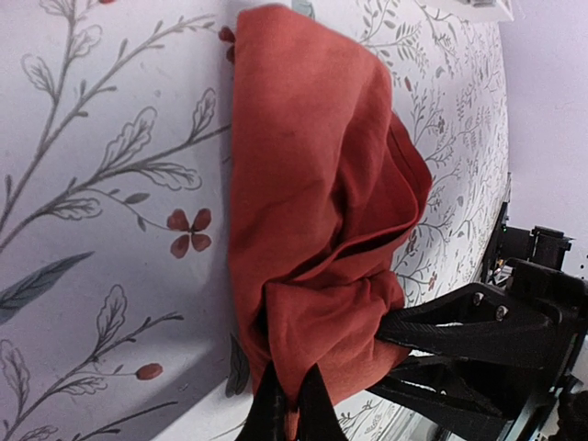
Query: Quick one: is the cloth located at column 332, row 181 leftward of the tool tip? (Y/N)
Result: N
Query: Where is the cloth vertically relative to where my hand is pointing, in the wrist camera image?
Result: up: 5.7 centimeters
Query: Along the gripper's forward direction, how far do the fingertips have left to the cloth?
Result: 2.5 centimeters
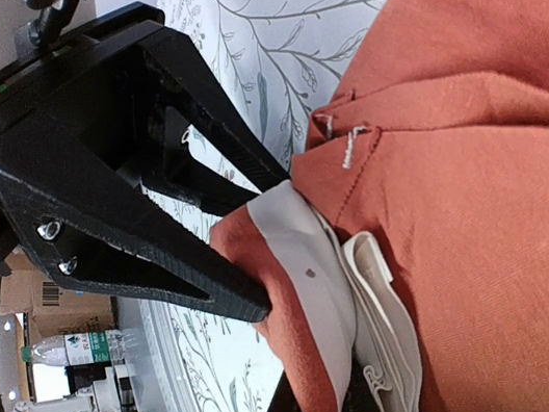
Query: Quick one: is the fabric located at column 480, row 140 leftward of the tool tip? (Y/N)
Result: N
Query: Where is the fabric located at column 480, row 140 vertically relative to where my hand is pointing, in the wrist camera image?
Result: up: 7.1 centimeters
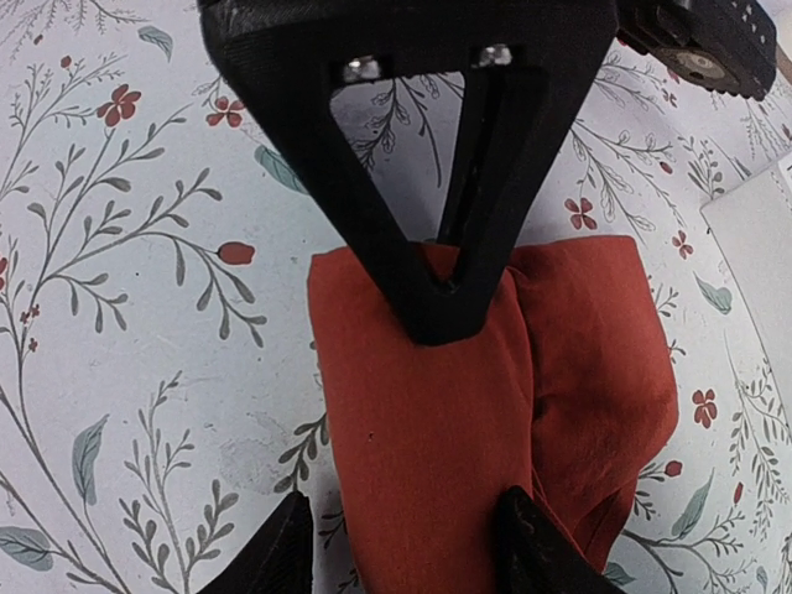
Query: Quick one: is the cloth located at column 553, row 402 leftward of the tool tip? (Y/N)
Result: N
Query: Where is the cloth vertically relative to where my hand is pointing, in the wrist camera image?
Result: up: 1.1 centimeters
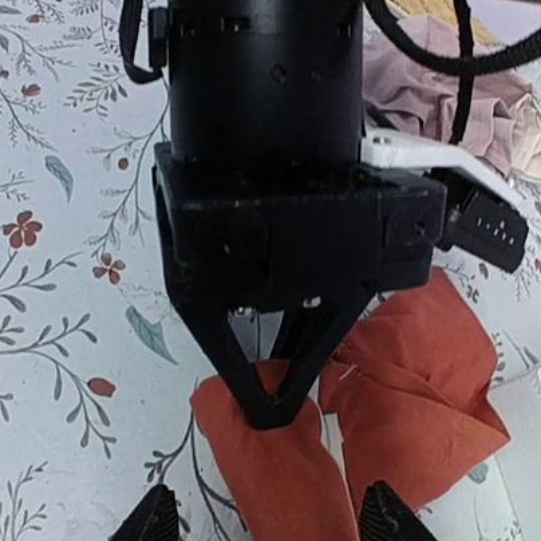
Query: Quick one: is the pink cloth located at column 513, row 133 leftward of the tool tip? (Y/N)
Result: N
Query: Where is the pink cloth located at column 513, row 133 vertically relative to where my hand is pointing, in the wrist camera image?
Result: up: 5.1 centimeters
